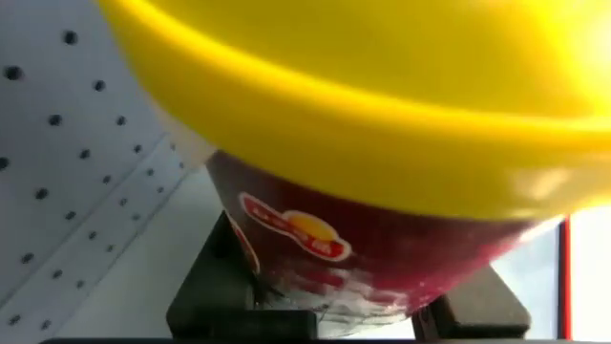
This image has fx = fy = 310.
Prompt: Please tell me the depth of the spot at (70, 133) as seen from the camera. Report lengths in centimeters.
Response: The camera sees the spot at (70, 133) at a depth of 15.4 centimeters.

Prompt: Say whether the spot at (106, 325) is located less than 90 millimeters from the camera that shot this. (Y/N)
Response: N.

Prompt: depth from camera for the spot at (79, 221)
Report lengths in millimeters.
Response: Relative to the camera, the spot at (79, 221) sits at a depth of 179 millimeters.

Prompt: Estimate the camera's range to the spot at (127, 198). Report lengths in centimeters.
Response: The spot at (127, 198) appears at a camera distance of 20.8 centimeters.

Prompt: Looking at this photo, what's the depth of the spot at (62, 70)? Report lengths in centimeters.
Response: Relative to the camera, the spot at (62, 70) sits at a depth of 13.9 centimeters.

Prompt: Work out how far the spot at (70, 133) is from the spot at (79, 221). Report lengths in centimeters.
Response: The Euclidean distance from the spot at (70, 133) to the spot at (79, 221) measures 5.5 centimeters.

